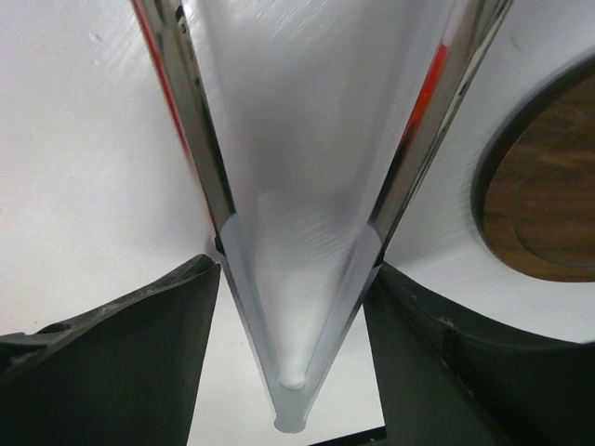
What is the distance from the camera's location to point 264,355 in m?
0.193

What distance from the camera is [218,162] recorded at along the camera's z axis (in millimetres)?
121

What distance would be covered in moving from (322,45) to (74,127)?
0.084 metres

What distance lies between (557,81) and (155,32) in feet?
0.361

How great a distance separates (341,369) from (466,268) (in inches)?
3.69

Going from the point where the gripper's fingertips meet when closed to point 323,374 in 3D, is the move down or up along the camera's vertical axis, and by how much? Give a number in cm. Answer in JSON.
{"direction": "down", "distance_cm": 6.9}

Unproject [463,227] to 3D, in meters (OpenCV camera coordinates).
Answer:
(0.062, 0.003, 0.133)

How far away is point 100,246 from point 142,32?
0.301 feet

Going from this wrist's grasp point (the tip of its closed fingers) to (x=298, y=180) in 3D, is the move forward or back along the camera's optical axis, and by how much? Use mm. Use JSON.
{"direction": "back", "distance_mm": 24}

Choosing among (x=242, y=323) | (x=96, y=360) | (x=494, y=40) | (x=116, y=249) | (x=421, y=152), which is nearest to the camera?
(x=96, y=360)

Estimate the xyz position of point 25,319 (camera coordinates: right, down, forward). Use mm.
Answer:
(-142, 52, 191)

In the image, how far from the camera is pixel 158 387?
8.7cm

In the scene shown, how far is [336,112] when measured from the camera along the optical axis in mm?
110

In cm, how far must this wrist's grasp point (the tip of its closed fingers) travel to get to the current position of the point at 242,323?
5.0

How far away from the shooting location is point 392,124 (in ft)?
0.362

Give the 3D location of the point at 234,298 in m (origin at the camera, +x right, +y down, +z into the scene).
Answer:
(-0.027, 0.035, 0.165)

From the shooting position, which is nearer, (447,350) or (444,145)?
(447,350)

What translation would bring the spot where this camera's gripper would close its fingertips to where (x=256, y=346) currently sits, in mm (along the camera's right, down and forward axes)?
(-17, 46, 37)

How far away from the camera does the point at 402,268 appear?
149 millimetres

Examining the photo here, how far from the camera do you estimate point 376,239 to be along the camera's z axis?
0.138 metres

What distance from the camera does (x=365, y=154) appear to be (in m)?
0.118

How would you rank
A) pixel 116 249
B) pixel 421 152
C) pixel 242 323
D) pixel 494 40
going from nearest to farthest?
1. pixel 494 40
2. pixel 421 152
3. pixel 116 249
4. pixel 242 323

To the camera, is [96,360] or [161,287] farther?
[161,287]

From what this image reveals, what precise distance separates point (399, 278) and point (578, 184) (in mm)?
63

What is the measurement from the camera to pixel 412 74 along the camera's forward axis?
101 millimetres

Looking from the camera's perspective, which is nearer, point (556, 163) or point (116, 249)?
point (556, 163)

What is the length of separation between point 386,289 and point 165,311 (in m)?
0.064
